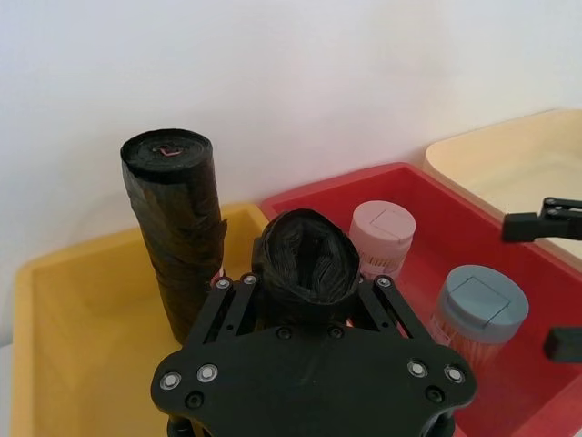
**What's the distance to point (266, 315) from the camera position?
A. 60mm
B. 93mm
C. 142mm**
C.

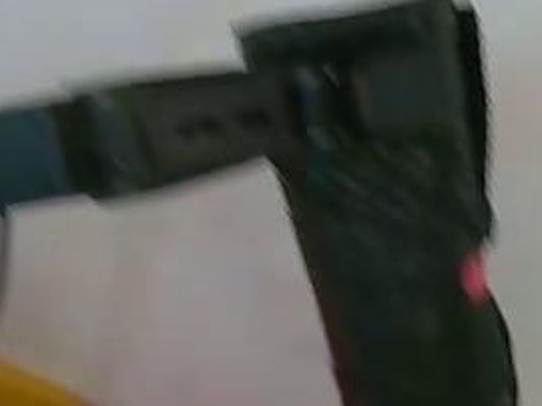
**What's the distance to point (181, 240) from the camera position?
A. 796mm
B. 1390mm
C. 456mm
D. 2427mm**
C.

